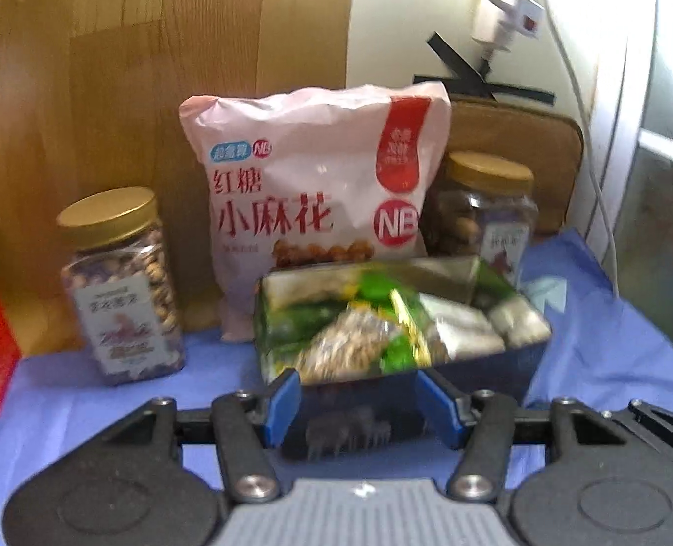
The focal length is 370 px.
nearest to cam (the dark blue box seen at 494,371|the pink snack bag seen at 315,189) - the dark blue box
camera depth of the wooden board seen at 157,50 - 250 millimetres
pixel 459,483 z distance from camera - 58 millimetres
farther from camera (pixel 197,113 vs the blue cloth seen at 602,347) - the blue cloth seen at 602,347
